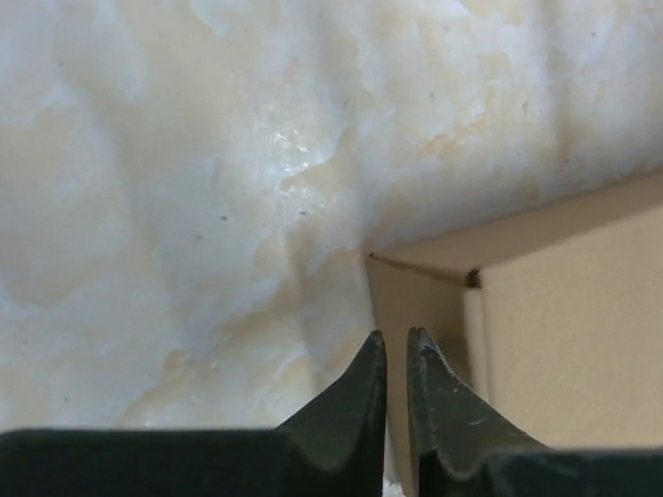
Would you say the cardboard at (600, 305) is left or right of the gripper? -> right
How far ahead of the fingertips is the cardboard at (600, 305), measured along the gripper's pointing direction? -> roughly 0.7 in
